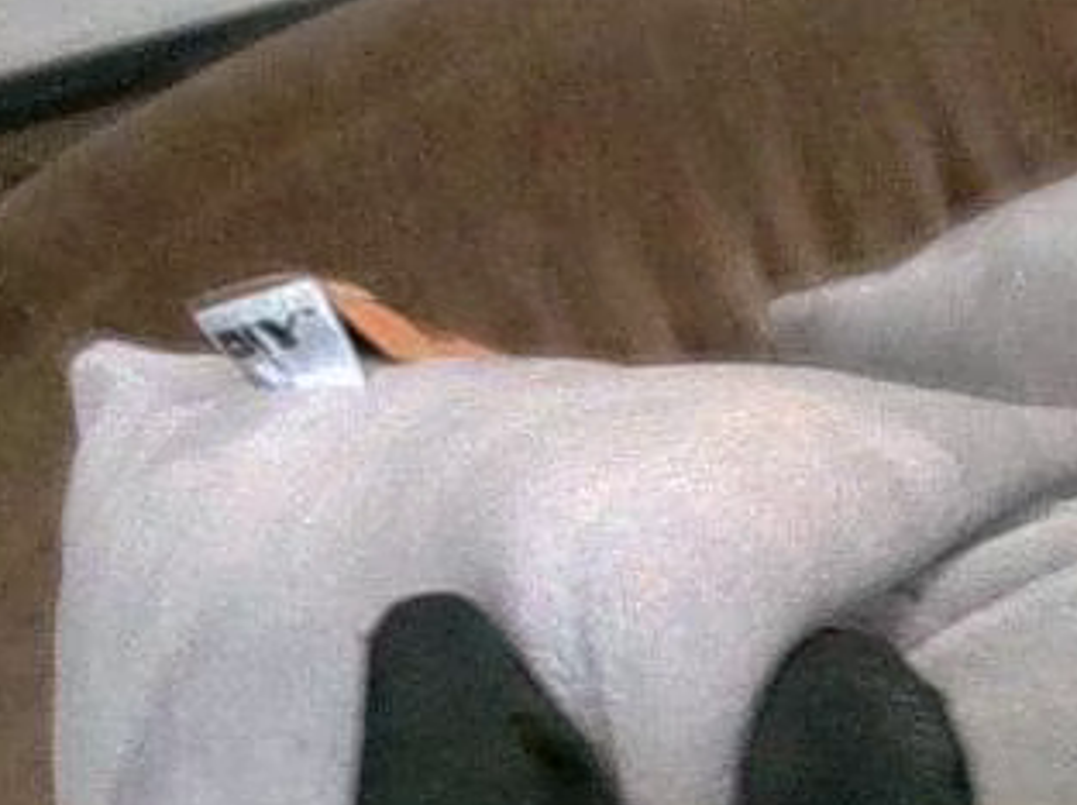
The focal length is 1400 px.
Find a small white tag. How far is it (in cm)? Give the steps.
Location: (280, 331)
Edge pixels: (278, 283), (278, 387)
Size in the image = 387 − 283 = 104 px
Actual size ≈ 1.4 cm
Depth = focal length × actual size ÷ size in the image = 1400 × 1.4 ÷ 104 = 18.8 cm
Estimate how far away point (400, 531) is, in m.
0.123
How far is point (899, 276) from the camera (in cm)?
45.1
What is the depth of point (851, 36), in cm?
49.5
